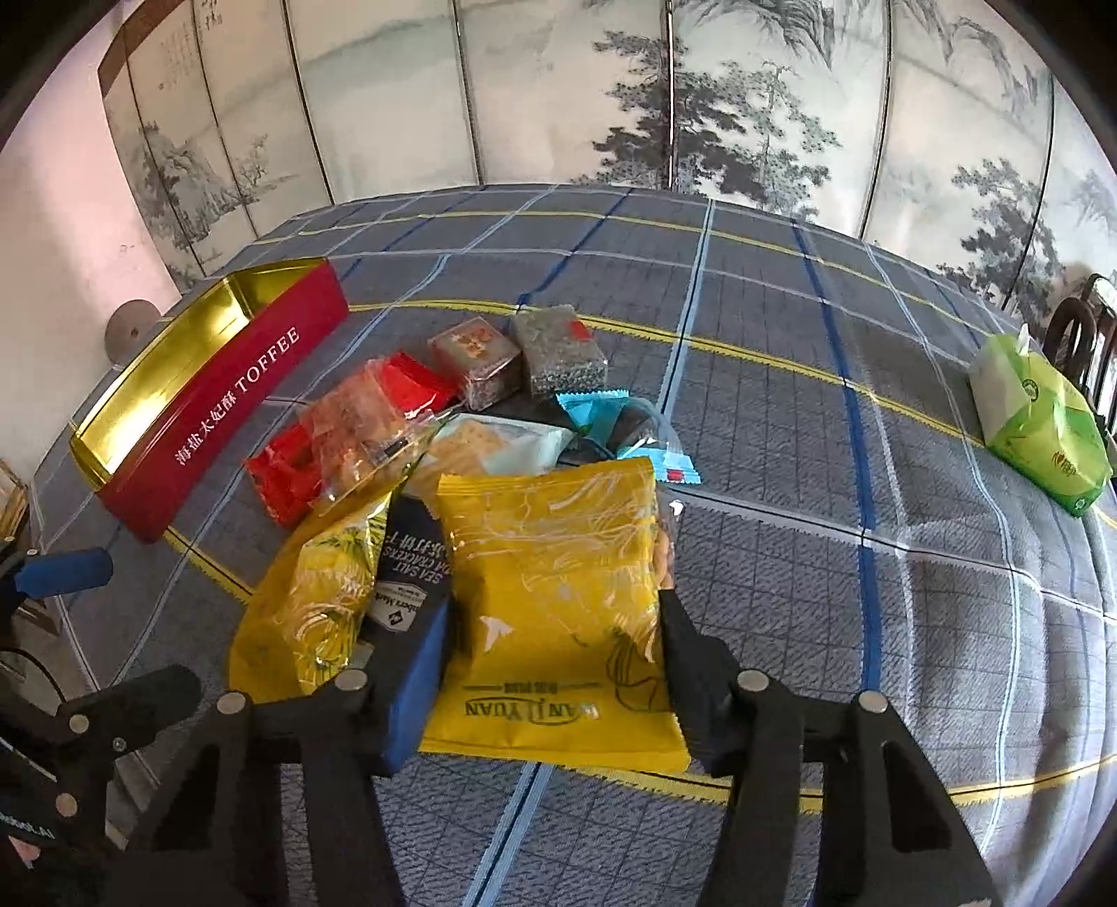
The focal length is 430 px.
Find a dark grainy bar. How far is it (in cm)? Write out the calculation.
Pixel: (564, 360)
Opposite edges: (524, 356), (597, 344)
Span in pixels = √((597 − 524)² + (356 − 344)²) = 74 px
Real span ≈ 3.5 cm
Distance from the camera = focal length × real span ÷ span in pixels = 430 × 3.5 ÷ 74 = 20.3 cm
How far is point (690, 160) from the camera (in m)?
0.707
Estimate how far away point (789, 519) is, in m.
0.159
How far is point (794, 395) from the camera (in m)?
0.203
